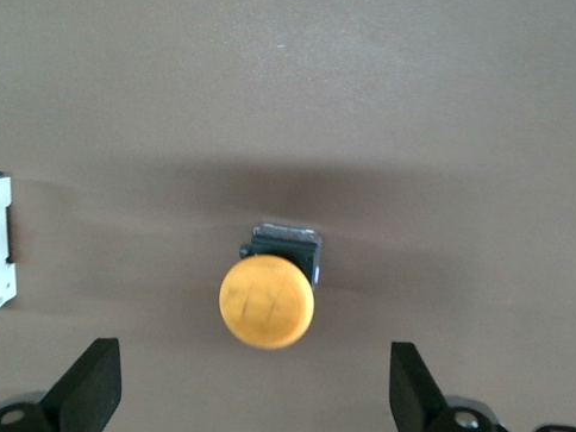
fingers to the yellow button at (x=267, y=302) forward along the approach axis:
1 in
